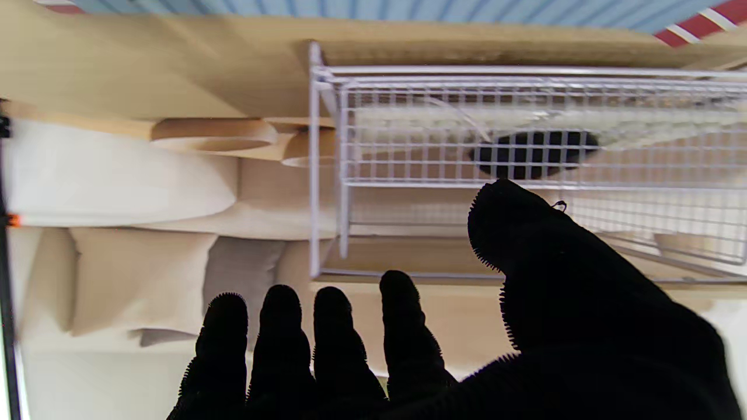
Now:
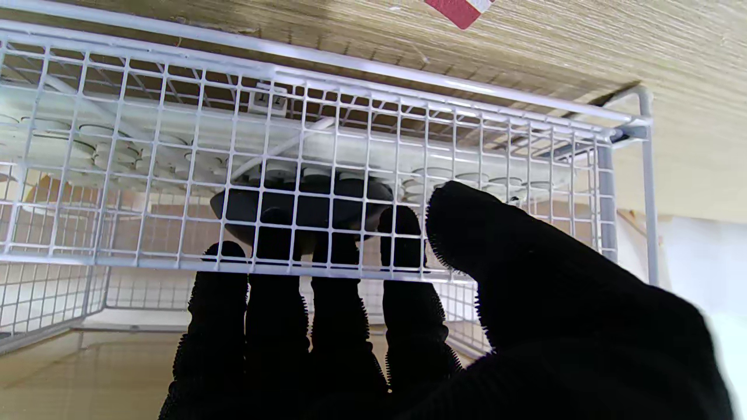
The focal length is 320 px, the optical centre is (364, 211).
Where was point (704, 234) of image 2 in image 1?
out of view
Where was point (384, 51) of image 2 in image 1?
[600, 53]
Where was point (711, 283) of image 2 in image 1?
out of view
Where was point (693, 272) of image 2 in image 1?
out of view
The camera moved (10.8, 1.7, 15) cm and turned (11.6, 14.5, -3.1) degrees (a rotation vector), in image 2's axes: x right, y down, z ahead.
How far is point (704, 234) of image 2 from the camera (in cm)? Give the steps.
Same point in image 1: out of view, so can't triangulate
Depth by eye ≈ 55.5 cm
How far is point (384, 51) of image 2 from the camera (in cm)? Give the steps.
Same point in image 1: (600, 53)
Lens distortion: small
Without the rotation = (600, 53) rotated by (-11.6, -14.5, 3.1) degrees = (487, 150)
Disparity in x = 487 - 384 = 103 px
Pixels from centre = 487 - 364 = 123 px
Depth = (focal length × move right - pixels from centre × move ahead) / disparity = (320 × 10.8 - 123 × 15) / 103 = (3456 - 1845) / 103 = 1611 / 103 = 15.6 cm
